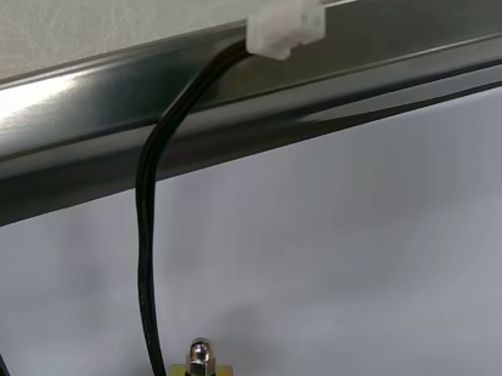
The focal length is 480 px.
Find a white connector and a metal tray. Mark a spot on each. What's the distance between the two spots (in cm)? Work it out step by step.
White connector: at (287, 29), depth ≈ 7.5 cm
Metal tray: at (63, 107), depth ≈ 7.5 cm
Difference across the image ≈ 3.7 cm
Depth difference = 7.5 - 7.5 = 0.0 cm
Total distance = √(difference across the image² + depth difference²) = √(3.7² + 0.0²) = 3.7 cm
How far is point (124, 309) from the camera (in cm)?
11.0
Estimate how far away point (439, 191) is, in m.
0.112
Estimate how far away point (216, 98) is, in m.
0.076
